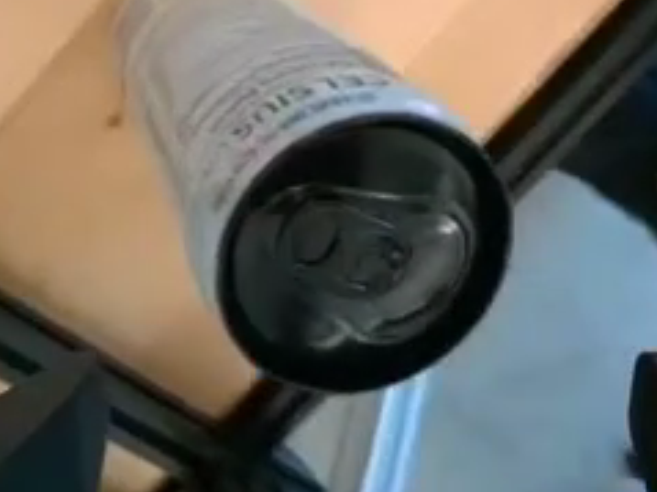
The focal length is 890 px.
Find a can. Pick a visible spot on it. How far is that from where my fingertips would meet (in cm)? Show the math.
Where the fingertips would meet: pixel (362, 390), depth: about 11.0 cm
Can: pixel (336, 185), depth: about 15.3 cm
Forward = object depth - fingertip depth = 15.3 - 11.0 = 4.3 cm
Right of the fingertips: about 0.0 cm
Down from the fingertips: about -2.8 cm
Total distance = sqrt(forward^2 + right^2 + down^2) = sqrt(4.3^2 + 0.0^2 + (-2.8)^2) = 5.1 cm
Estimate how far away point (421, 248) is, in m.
0.16
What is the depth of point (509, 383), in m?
1.59
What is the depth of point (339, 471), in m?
0.31
